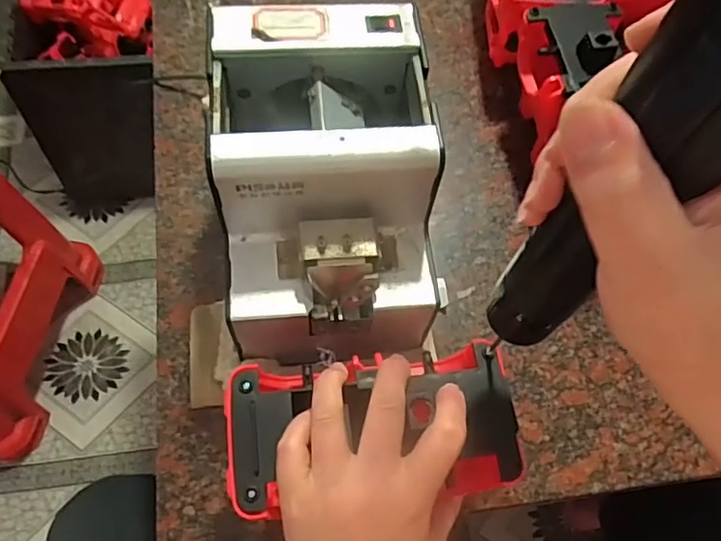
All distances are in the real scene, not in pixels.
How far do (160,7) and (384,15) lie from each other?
11.78 inches

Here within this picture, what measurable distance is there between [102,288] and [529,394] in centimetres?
100.6

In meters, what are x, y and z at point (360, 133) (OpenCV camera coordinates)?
(0.000, -0.072, 0.318)

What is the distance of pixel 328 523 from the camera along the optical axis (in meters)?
0.272

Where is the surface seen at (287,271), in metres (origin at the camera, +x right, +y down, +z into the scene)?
(-0.044, 0.001, 0.351)

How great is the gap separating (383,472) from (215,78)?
0.761 ft

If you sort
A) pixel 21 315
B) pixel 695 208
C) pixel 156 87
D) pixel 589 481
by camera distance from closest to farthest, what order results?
1. pixel 695 208
2. pixel 589 481
3. pixel 156 87
4. pixel 21 315

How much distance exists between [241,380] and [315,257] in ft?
0.257

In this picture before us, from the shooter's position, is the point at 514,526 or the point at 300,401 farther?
the point at 514,526

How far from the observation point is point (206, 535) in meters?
0.360

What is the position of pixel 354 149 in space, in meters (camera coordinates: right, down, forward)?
(-0.003, -0.063, 0.314)

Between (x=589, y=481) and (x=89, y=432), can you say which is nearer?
(x=589, y=481)

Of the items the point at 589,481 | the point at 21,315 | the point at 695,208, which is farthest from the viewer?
the point at 21,315

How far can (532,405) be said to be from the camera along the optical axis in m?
0.409

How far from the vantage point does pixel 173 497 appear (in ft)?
1.207

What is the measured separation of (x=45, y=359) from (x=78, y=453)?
0.627 feet

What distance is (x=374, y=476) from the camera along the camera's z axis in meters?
0.275

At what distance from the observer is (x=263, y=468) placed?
29.4 cm

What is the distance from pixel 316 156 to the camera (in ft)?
1.019

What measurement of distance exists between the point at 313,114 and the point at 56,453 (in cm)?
96.4

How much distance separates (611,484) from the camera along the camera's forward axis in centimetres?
38.9

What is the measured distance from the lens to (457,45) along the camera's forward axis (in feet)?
1.858
